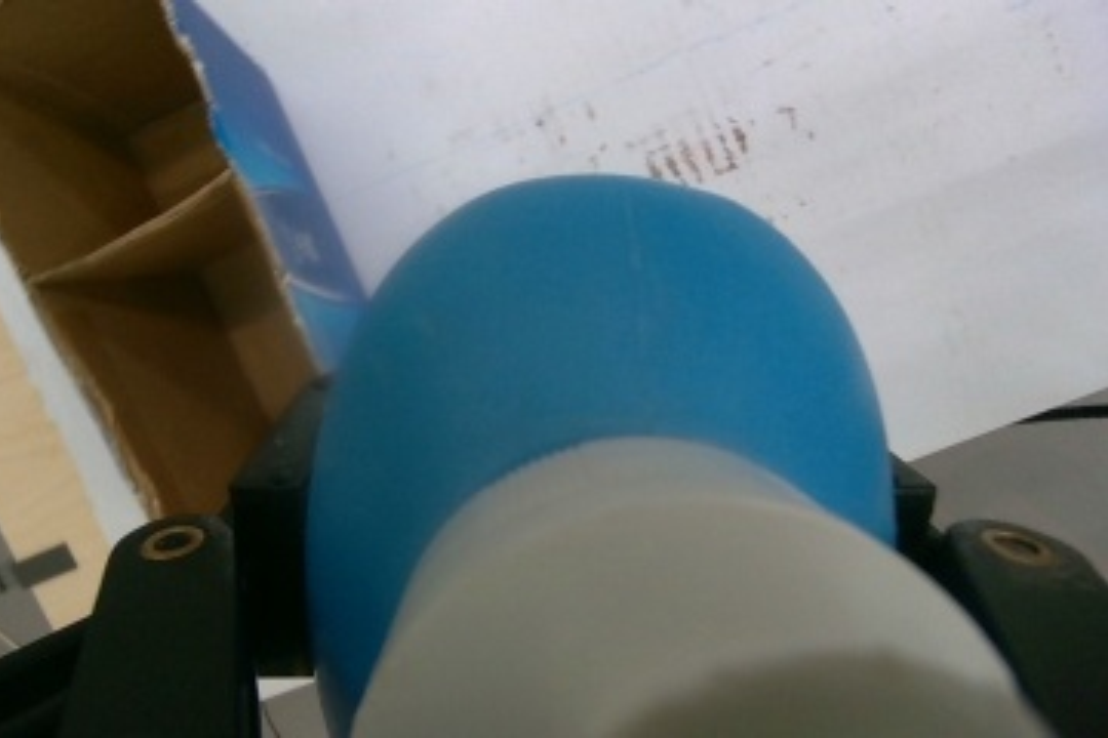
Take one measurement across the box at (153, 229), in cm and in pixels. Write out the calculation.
Actual span ≈ 9.8 cm
Edge pixels: (24, 289), (245, 187)
Span in pixels = √((245 - 24)² + (289 - 187)²) = 243 px
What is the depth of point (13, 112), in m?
0.308
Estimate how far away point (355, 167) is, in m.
0.423
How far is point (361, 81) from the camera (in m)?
0.416
